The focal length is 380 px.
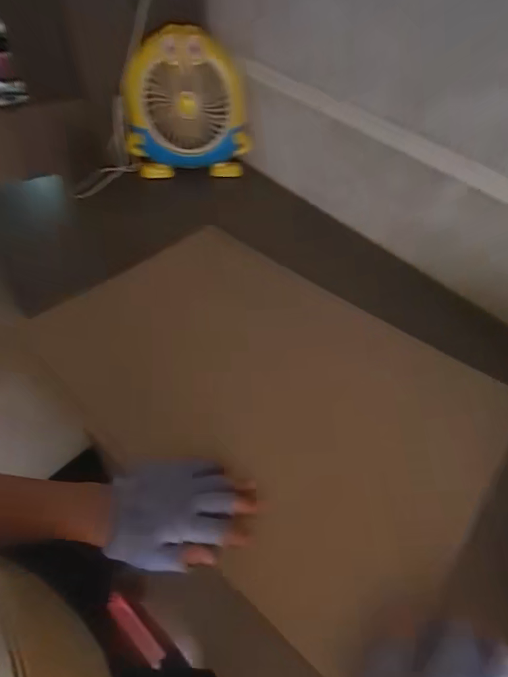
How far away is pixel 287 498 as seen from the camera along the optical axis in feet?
2.020

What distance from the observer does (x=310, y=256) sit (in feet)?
3.204

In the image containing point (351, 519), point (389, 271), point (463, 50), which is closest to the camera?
point (463, 50)

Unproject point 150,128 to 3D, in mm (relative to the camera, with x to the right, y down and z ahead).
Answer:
(-225, -456, 833)

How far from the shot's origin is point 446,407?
1.792ft

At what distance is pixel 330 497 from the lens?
1.990ft

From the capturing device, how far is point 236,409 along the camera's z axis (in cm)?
60.2

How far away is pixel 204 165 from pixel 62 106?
53.2 centimetres

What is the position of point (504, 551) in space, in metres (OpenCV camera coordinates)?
(0.343, 0.292, 0.526)

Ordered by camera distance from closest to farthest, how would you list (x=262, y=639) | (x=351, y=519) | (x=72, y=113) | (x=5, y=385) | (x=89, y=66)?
(x=262, y=639), (x=351, y=519), (x=89, y=66), (x=72, y=113), (x=5, y=385)

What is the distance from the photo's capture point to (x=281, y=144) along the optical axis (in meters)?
0.863

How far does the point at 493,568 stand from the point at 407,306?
1.359ft

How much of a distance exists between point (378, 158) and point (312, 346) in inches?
18.12

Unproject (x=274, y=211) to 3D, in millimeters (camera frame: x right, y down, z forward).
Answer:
(46, -291, 882)

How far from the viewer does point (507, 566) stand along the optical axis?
0.522 meters

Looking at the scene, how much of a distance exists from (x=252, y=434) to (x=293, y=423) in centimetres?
6.8

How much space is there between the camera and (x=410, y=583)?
1.829ft

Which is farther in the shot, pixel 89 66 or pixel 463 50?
pixel 89 66

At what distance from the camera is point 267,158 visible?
919 millimetres

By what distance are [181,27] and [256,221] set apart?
1.288 ft

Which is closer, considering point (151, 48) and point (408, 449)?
point (408, 449)

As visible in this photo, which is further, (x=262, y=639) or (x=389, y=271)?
(x=389, y=271)

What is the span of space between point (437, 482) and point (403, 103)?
57.9 centimetres
